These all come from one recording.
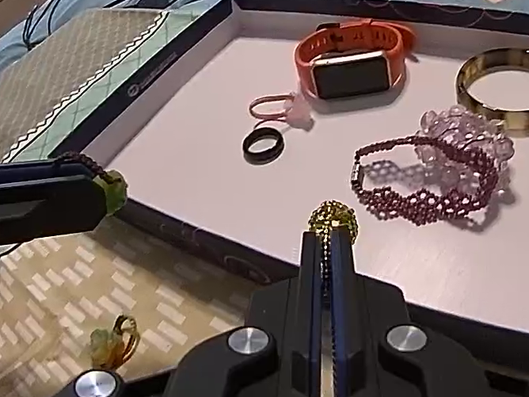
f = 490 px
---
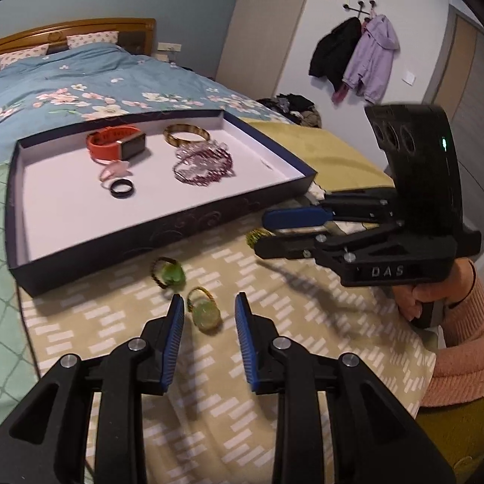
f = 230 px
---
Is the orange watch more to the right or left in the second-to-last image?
Right.
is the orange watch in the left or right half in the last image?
Left.
